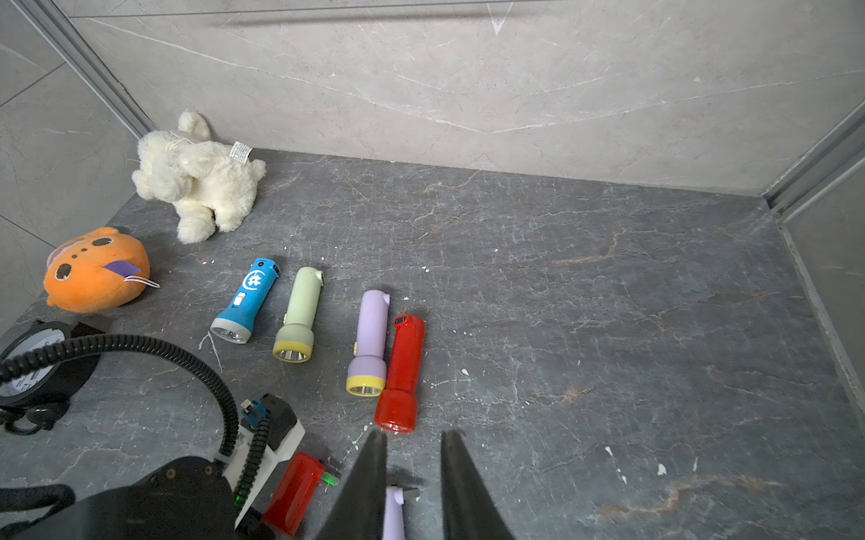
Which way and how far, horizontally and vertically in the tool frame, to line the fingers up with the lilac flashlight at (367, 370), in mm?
57 millimetres left and 158 millimetres down
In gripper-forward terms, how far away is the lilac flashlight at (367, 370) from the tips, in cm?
About 19.5 centimetres
